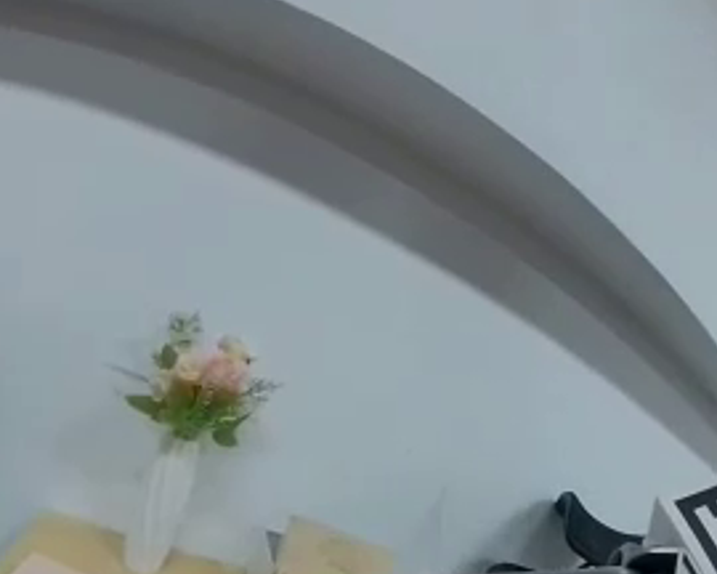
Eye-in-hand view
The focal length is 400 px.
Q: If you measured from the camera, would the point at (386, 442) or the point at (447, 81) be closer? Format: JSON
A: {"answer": "point at (447, 81)"}
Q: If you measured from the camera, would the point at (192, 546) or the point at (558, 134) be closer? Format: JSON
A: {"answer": "point at (192, 546)"}
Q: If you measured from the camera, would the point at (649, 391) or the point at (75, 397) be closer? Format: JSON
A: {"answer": "point at (75, 397)"}
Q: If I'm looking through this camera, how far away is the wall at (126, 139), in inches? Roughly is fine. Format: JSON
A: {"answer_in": 22}
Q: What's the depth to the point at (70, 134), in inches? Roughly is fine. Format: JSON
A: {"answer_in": 21}
